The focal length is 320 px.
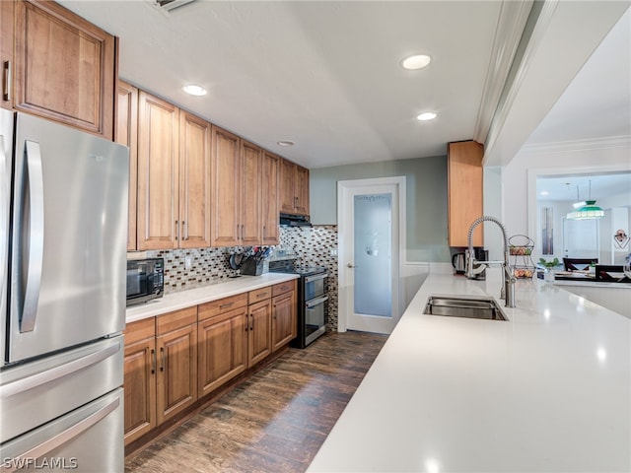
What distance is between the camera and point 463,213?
3.31 metres

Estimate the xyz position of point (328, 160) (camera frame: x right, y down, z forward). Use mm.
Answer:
(171, -985, 4078)

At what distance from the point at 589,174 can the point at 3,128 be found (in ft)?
15.8

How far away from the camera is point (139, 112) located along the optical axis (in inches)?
82.4

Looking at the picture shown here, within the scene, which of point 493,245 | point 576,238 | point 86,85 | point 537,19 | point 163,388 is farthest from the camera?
point 576,238

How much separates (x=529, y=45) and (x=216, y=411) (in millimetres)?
2910

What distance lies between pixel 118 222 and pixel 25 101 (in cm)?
57

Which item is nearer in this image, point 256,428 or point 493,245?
point 256,428

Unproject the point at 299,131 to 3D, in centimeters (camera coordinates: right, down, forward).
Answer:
(-15, -98, 296)

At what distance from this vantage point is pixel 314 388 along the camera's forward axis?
2781mm

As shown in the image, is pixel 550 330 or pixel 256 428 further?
pixel 256 428

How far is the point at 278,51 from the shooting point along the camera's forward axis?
1695 mm

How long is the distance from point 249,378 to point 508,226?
3.34m

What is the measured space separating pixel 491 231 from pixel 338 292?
206 centimetres

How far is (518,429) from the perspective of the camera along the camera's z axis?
2.20 ft

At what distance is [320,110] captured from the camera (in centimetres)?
248

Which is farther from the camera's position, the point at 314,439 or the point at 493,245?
the point at 493,245

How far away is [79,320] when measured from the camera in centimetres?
135

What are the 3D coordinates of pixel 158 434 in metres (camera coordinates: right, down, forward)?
(-1.04, 1.30, 2.08)

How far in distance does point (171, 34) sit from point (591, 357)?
7.29 feet

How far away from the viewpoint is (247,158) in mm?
3248

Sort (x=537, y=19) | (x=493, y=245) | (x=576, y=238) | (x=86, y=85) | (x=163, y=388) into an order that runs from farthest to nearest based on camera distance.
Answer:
1. (x=576, y=238)
2. (x=493, y=245)
3. (x=163, y=388)
4. (x=86, y=85)
5. (x=537, y=19)

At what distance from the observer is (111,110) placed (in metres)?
1.59
